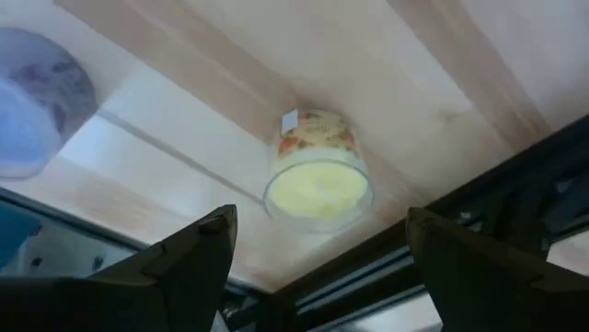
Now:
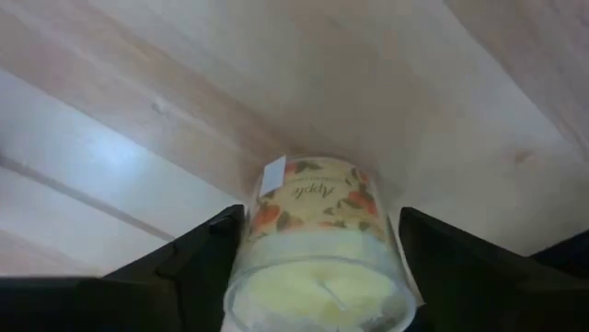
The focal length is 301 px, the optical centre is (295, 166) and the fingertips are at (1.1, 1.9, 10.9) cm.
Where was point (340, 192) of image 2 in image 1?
[334, 130]
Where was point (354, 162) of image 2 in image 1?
[341, 114]
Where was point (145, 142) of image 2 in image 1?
[206, 101]
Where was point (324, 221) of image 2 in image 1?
[326, 144]
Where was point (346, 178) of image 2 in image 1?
[337, 123]
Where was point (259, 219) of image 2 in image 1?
[283, 145]
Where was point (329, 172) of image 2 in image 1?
[327, 119]
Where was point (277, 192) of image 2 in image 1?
[295, 130]
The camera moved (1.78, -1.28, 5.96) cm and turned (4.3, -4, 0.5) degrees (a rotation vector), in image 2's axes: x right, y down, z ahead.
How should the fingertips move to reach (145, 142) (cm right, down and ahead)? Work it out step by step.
Match in image 1: (206, 101)
Lens distortion: small
With the camera's turn undone = (206, 101) rotated by (-4.3, 4, -0.5) degrees = (229, 126)
Shift in x = 229 - 145 = 84 px
Pixels from centre = 229 - 295 = -66 px
Depth = (focal length * move right - pixels from centre * move ahead) / shift = (301 * 1.78 - (-66) * 5.96) / 84 = (535.78 - (-393.36)) / 84 = 929.14 / 84 = 11.1 cm
Right of the camera = (x - centre x) * depth / focal length = (145 - 295) * 11.1 / 301 = -5.5 cm
Down from the camera = (y - centre y) * depth / focal length = (142 - 166) * 11.1 / 301 = -0.9 cm
Offset = (right, down, depth) - fingertips = (-5.5, -0.9, 11.1) - (1.1, 1.9, 10.9) = (-6.6, -2.8, 0.2) cm
Would closing now pinch that exact spot? no
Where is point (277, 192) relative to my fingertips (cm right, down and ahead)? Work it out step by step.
Match in image 1: (295, 130)
Lens distortion: small
With the camera's turn undone = (295, 130) rotated by (-4.3, 4, -0.5) degrees = (316, 153)
Shift in x = 316 - 277 = 39 px
Pixels from centre = 316 - 295 = 21 px
Depth = (focal length * move right - pixels from centre * move ahead) / shift = (301 * 1.78 - 21 * 5.96) / 39 = (535.78 - 125.16) / 39 = 410.62 / 39 = 10.5 cm
Right of the camera = (x - centre x) * depth / focal length = (277 - 295) * 10.5 / 301 = -0.6 cm
Down from the camera = (y - centre y) * depth / focal length = (192 - 166) * 10.5 / 301 = 0.9 cm
Offset = (right, down, depth) - fingertips = (-0.6, 0.9, 10.5) - (1.1, 1.9, 10.9) = (-1.7, -1.0, -0.4) cm
Would closing now pinch that exact spot? maybe
